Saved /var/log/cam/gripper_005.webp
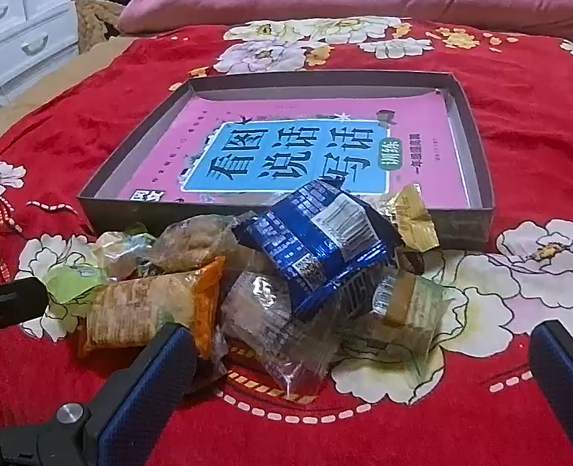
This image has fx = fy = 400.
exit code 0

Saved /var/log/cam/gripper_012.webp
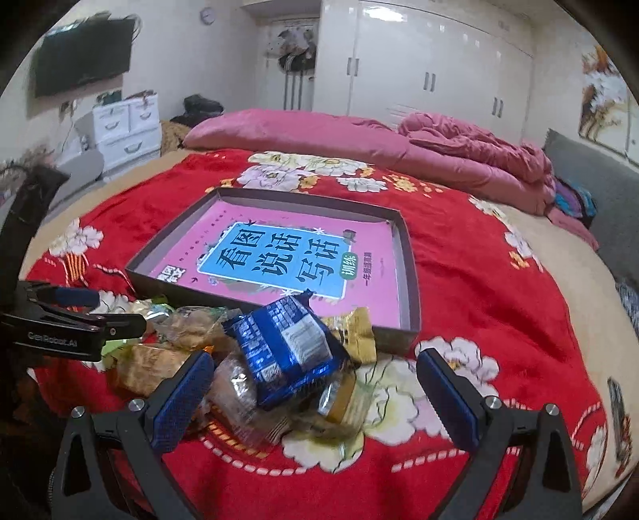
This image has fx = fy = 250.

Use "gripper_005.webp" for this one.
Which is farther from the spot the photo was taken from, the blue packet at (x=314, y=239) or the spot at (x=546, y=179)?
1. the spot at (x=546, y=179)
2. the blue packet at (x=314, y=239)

1

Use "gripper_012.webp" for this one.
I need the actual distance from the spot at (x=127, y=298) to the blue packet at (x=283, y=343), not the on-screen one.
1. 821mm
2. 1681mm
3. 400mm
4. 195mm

4

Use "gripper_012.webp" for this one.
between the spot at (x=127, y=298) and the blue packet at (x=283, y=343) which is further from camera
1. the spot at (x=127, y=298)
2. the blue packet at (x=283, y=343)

1

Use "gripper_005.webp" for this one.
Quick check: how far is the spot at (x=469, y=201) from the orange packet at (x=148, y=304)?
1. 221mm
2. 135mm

1

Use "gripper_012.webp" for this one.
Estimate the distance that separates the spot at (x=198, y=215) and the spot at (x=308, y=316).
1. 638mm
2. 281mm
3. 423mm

2

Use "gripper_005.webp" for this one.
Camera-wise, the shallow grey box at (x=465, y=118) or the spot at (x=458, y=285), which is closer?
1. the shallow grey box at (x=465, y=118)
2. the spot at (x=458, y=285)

2

